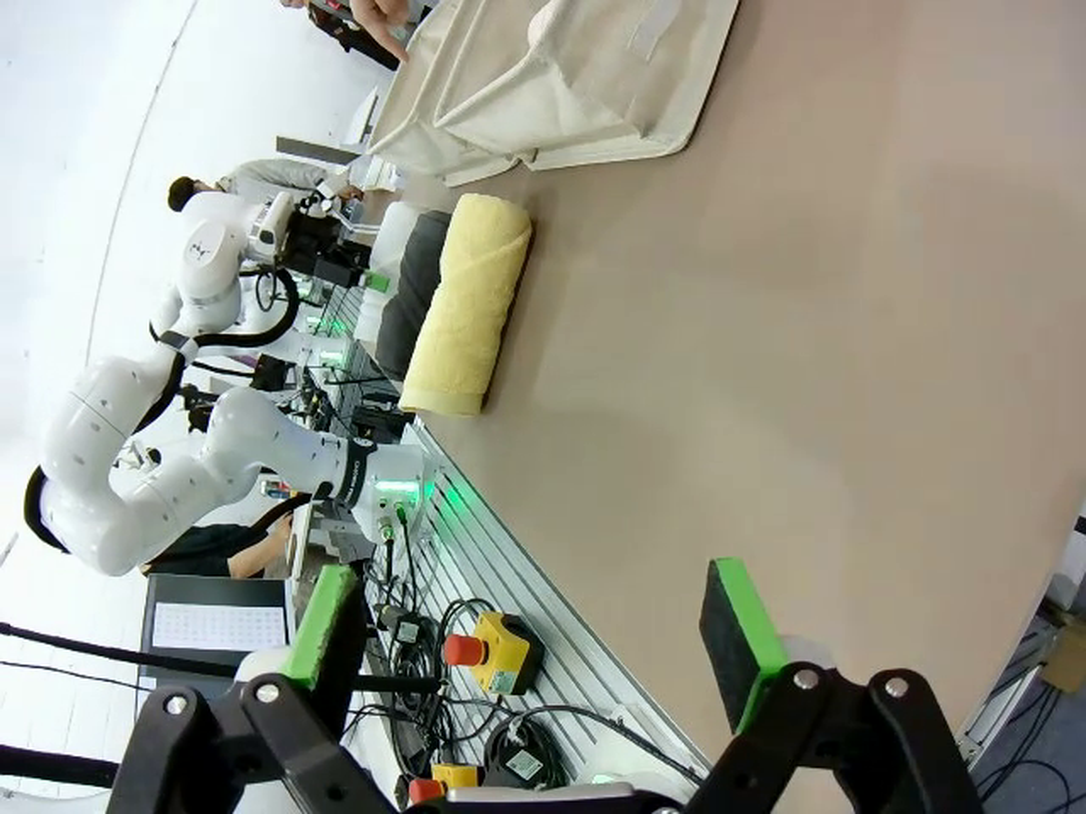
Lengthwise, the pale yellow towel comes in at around twenty-one centimetres.
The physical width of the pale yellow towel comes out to seven centimetres.
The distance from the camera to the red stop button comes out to sixty-seven centimetres.
